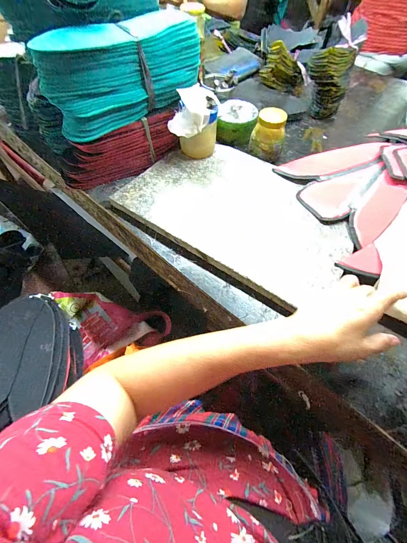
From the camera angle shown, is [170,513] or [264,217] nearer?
[170,513]

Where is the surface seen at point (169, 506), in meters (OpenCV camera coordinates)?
(-0.029, 0.201, 0.217)

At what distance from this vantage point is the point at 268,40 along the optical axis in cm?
75.4

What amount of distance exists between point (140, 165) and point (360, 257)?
1.445 ft

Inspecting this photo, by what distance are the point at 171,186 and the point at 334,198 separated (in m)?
0.299

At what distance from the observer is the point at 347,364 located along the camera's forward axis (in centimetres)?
32.9

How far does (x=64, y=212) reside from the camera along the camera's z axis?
2.343ft

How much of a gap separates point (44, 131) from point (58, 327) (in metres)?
0.371

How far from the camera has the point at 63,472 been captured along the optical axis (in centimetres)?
17.5

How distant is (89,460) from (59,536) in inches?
1.60

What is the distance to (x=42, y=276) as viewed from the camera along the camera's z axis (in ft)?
2.174

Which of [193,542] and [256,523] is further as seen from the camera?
[256,523]

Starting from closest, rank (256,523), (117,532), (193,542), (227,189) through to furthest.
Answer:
(117,532), (193,542), (256,523), (227,189)

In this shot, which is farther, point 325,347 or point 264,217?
point 264,217

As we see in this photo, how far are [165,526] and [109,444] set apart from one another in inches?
2.92

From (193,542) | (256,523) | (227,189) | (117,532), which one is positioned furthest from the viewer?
(227,189)

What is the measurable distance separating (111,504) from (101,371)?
12.5 centimetres

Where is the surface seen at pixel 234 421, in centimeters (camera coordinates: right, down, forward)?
(4.7, 22.9, 38.6)

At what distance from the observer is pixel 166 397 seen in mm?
284

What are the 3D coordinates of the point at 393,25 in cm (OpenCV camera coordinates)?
(96.6, -124.7, 128.7)

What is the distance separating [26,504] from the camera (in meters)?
0.147

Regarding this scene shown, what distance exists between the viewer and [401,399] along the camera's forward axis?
1.012 feet

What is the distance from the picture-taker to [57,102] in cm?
40.7
